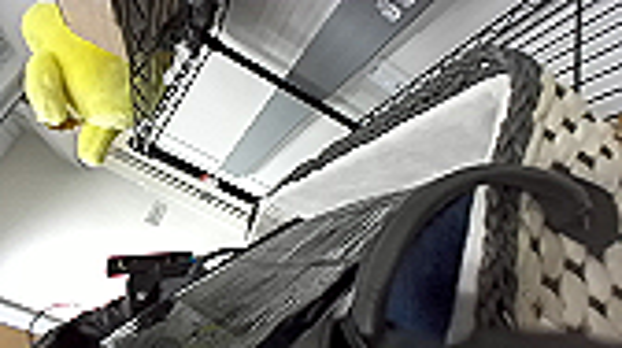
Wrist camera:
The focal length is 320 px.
The yellow plush near (68, 79) lies at roughly 52 centimetres from the camera.
The yellow plush near (68, 79) and the point at (120, 16) sit about 25 centimetres from each other.
The point at (120, 16) is at a depth of 35 centimetres.
The point at (49, 98) lies at roughly 51 centimetres from the camera.
From the viewpoint of this photo, the point at (320, 27) is 73 centimetres away.
Of the point at (46, 94) and the point at (446, 16), the more remote from the camera is the point at (446, 16).
The camera is separated from the point at (249, 161) by 147 centimetres.
The camera depth at the point at (120, 116) is 56 centimetres.
